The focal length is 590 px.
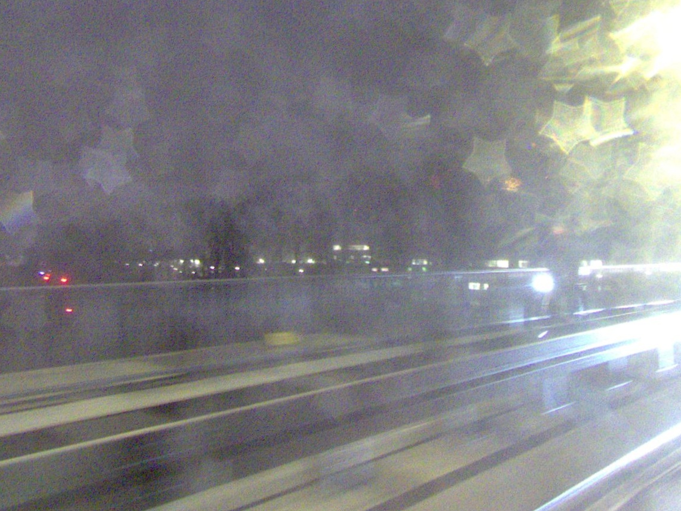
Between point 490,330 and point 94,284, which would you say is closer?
point 94,284

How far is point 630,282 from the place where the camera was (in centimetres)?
1371

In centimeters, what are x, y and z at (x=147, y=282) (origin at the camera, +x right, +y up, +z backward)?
(-184, -25, -546)

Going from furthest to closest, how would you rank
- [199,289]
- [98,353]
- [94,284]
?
1. [98,353]
2. [199,289]
3. [94,284]

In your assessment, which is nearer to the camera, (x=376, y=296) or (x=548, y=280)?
(x=376, y=296)

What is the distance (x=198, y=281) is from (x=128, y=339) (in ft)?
223

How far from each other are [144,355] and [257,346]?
13.0 m

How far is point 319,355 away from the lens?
200 ft

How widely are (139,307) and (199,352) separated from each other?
56788 millimetres

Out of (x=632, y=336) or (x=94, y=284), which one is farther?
(x=632, y=336)

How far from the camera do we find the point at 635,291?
44.5ft

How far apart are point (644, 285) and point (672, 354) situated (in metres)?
6.51

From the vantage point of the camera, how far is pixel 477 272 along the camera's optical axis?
9.59 m

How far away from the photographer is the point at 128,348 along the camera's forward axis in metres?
62.5

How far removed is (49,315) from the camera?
4.81m

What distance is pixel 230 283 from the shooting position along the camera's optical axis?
240 inches

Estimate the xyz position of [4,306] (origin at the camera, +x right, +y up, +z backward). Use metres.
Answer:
(-2.69, -0.40, -4.47)

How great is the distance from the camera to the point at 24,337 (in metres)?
68.7

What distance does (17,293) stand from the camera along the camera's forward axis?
452 centimetres

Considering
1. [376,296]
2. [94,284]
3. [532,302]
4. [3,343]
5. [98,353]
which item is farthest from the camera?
[3,343]

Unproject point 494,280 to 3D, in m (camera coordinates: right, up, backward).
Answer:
(2.43, -0.37, -9.95)

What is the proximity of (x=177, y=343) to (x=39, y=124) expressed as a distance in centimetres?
6722

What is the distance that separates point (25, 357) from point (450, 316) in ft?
190
